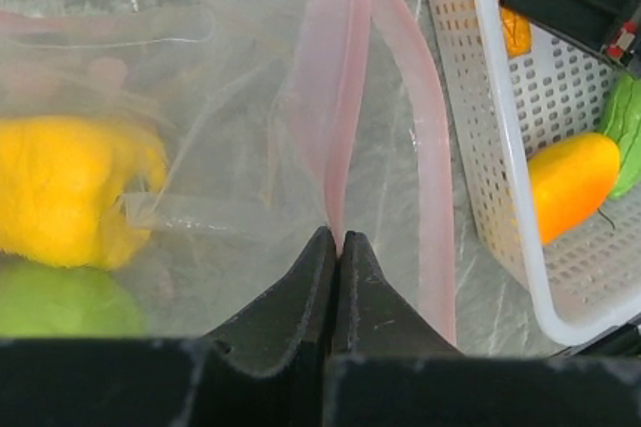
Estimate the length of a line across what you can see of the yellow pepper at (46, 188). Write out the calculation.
Physical size ~ 6.4 cm
Edge pixels: (40, 261), (53, 116)
Size in the image = sqrt((53 - 40)**2 + (261 - 116)**2) = 146 px
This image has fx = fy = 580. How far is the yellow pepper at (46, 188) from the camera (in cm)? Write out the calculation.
Distance = focal length * physical size / size in the image = 580 * 6.4 / 146 = 25.4 cm
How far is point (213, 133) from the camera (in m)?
0.337
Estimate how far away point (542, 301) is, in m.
0.348
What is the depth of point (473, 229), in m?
0.452
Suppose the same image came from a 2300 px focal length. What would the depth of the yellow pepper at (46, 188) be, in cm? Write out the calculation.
Distance = focal length * physical size / size in the image = 2300 * 6.4 / 146 = 100.8 cm
